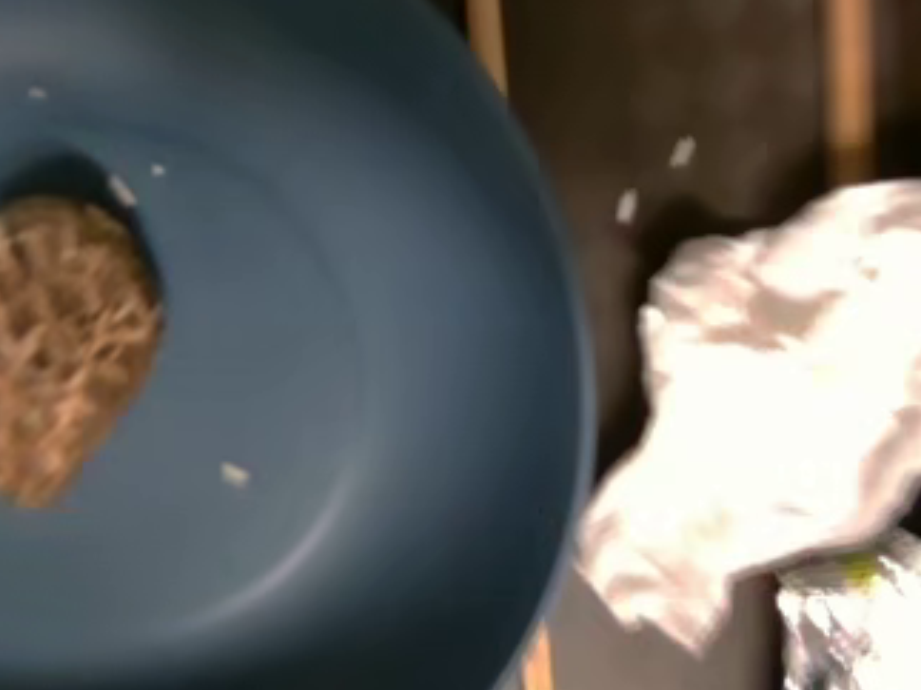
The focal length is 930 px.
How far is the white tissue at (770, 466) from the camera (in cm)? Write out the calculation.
Physical span: about 11.0 cm
Opposite edges: (690, 648), (898, 182)
Span in pixels = sqrt((898 - 690)^2 + (648 - 182)^2) = 510 px
Distance from the camera = focal length * physical span / span in pixels = 930 * 11.0 / 510 = 20.1 cm
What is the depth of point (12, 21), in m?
0.171
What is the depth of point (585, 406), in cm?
16.5
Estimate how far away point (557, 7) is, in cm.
18.8
